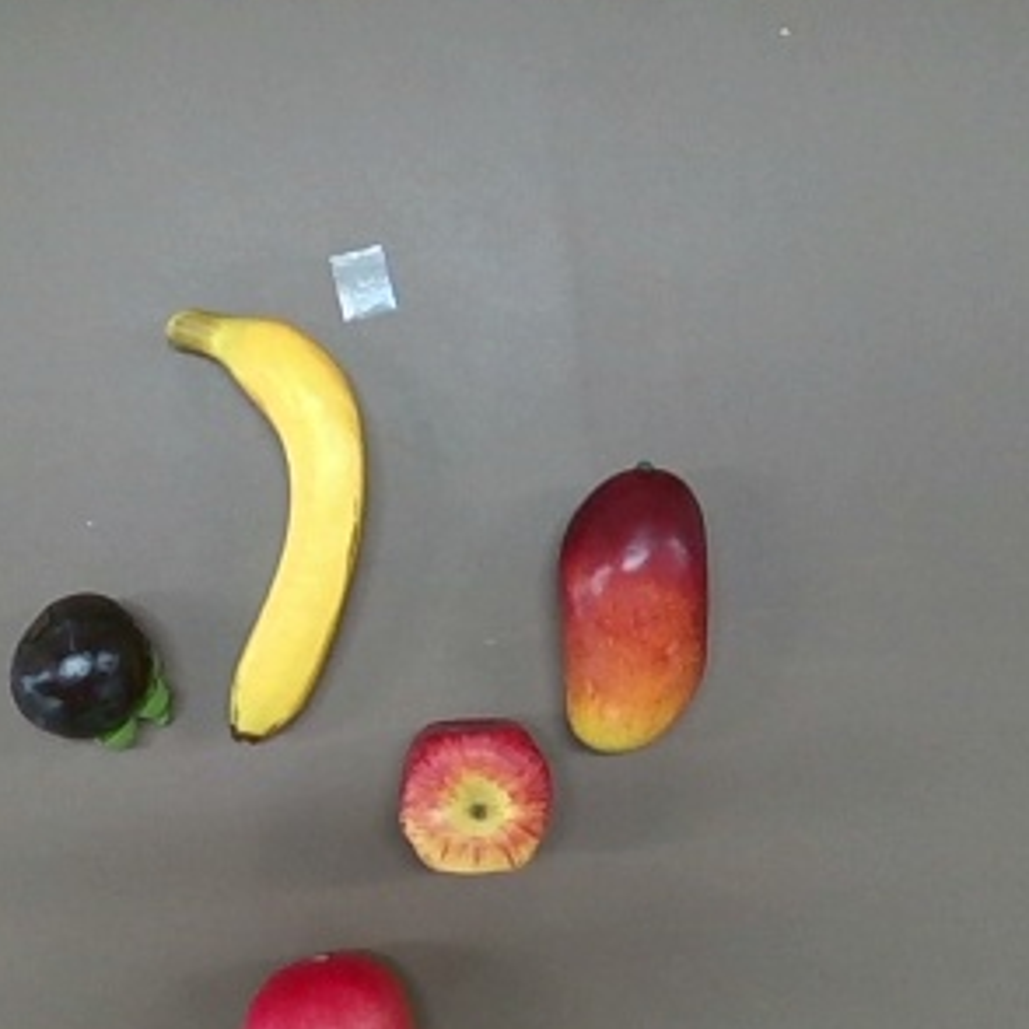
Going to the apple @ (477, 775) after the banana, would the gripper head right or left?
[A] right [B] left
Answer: [A]
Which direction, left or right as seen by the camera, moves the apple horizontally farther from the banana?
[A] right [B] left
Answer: [A]
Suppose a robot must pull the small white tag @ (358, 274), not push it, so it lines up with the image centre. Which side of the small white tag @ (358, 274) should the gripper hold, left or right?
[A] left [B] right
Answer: [B]
